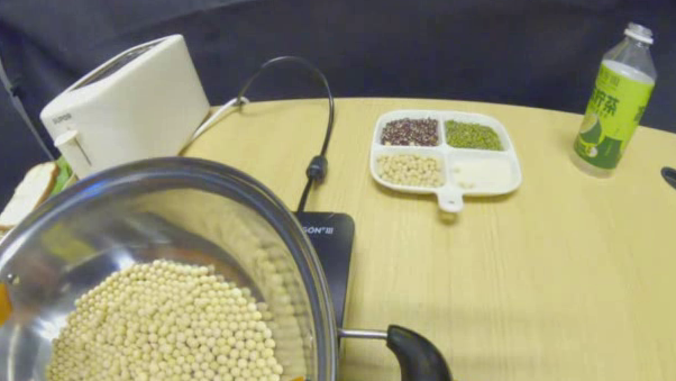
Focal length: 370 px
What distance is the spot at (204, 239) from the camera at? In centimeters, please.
21.7 cm

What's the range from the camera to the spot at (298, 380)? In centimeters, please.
12.5 cm

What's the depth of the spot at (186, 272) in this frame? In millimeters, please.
219 mm

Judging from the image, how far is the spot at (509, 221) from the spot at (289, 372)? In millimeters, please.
257 mm

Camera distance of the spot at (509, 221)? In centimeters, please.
31.5 cm

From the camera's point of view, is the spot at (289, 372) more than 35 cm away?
No

